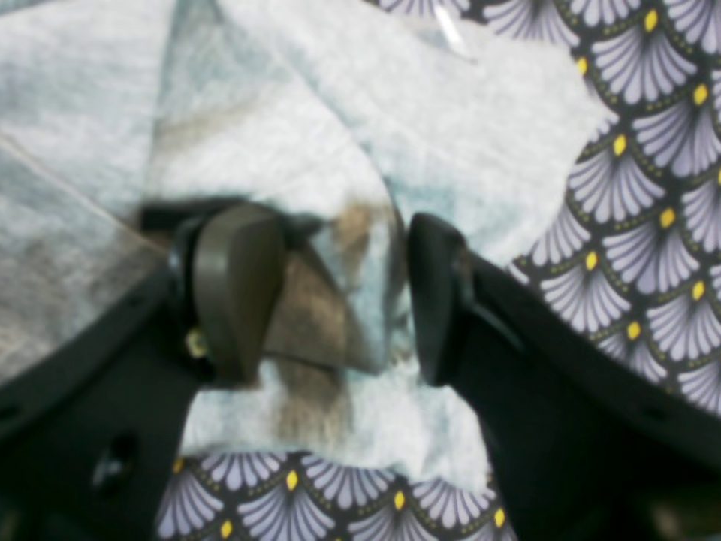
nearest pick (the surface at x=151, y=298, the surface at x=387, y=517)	the surface at x=151, y=298
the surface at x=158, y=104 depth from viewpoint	3.5 in
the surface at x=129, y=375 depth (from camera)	2.6 in
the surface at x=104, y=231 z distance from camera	3.7 in
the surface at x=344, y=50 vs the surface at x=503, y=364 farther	the surface at x=344, y=50
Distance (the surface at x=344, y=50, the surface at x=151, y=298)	2.9 in
